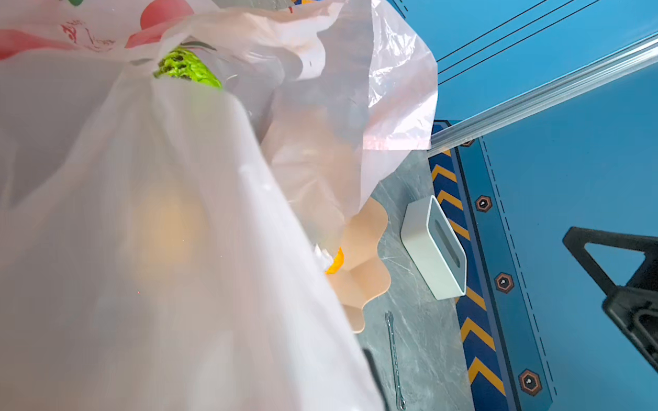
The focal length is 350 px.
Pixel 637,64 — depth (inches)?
Estimated at 29.9in.
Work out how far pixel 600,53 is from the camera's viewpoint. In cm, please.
Depth: 77.9cm.
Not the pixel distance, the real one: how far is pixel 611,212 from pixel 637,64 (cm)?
That's roughly 34.8cm.
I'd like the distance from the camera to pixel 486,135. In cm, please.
It's roughly 97.9cm from the lens.
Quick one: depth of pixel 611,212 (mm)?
Roughly 738mm from the viewpoint.
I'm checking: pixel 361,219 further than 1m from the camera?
nope
